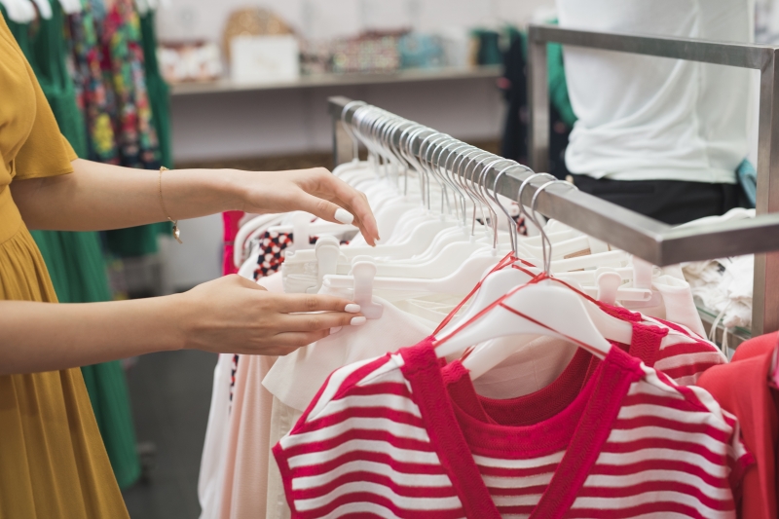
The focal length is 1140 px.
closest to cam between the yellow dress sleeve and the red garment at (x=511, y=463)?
The red garment
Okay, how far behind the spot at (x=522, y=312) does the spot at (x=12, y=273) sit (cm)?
19.9 cm
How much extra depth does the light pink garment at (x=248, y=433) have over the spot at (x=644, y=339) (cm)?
17.5 cm
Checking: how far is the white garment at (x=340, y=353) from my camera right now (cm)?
114.7 cm
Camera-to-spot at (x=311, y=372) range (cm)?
114.7 cm
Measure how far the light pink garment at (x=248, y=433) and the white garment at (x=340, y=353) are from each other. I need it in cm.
18.5 cm
